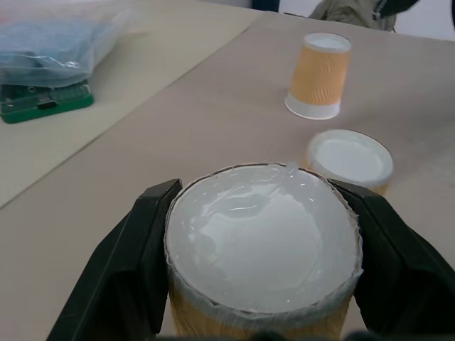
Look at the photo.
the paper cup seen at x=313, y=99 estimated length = 10.0cm
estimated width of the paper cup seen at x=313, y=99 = 5.8cm
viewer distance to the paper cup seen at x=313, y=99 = 33.5cm
